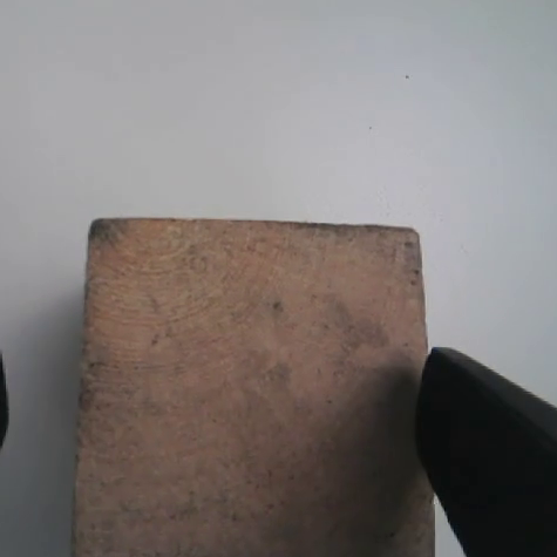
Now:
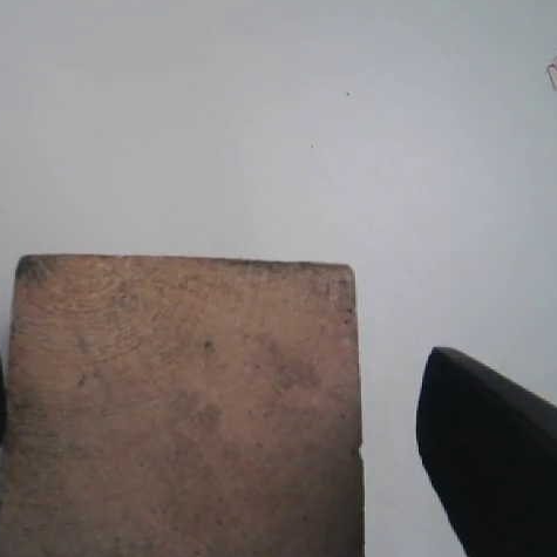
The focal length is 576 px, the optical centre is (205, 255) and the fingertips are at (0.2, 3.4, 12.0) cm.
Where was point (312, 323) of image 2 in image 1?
[379, 284]
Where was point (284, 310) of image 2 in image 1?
[351, 271]
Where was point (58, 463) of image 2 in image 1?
[133, 419]
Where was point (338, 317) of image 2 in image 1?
[404, 278]
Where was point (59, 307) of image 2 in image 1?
[131, 269]
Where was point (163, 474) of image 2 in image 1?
[235, 430]
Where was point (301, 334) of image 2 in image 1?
[369, 295]
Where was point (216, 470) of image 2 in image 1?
[287, 426]
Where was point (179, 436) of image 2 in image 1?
[251, 394]
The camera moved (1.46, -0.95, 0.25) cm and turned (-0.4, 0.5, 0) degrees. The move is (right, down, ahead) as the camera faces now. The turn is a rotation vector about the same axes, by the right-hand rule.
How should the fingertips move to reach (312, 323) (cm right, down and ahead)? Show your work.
Same point in image 1: (379, 284)
Lens distortion: small
Corrected for the turn = (379, 284) rotated by (0.4, -0.5, 0) degrees = (373, 280)
Shift in x = 373 − 312 = 61 px
Pixels from centre = 373 − 205 = 168 px
Depth = (focal length × move right − pixels from centre × move ahead) ÷ shift = (576 × 1.46 − 168 × 0.25) ÷ 61 = (840.96 − 42) ÷ 61 = 798.96 ÷ 61 = 13.1 cm
Right of the camera = (x − centre x) × depth ÷ focal length = (312 − 205) × 13.1 ÷ 576 = 2.4 cm
Down from the camera = (y − centre y) × depth ÷ focal length = (323 − 255) × 13.1 ÷ 576 = 1.5 cm
Offset = (right, down, depth) − fingertips = (2.4, 1.5, 13.1) − (0.2, 3.4, 12.0) = (2.2, -1.9, 1.1) cm
Between the fingers? no
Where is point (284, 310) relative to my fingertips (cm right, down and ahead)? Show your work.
Same point in image 1: (351, 271)
Lens distortion: small
Corrected for the turn = (351, 271) rotated by (0.4, -0.5, 0) degrees = (346, 267)
Shift in x = 346 − 284 = 62 px
Pixels from centre = 346 − 205 = 141 px
Depth = (focal length × move right − pixels from centre × move ahead) ÷ shift = (576 × 1.46 − 141 × 0.25) ÷ 62 = (840.96 − 35.25) ÷ 62 = 805.71 ÷ 62 = 13.0 cm
Right of the camera = (x − centre x) × depth ÷ focal length = (284 − 205) × 13.0 ÷ 576 = 1.8 cm
Down from the camera = (y − centre y) × depth ÷ focal length = (310 − 255) × 13.0 ÷ 576 = 1.2 cm
Offset = (right, down, depth) − fingertips = (1.8, 1.2, 13.0) − (0.2, 3.4, 12.0) = (1.6, -2.2, 1.0) cm
Between the fingers? no
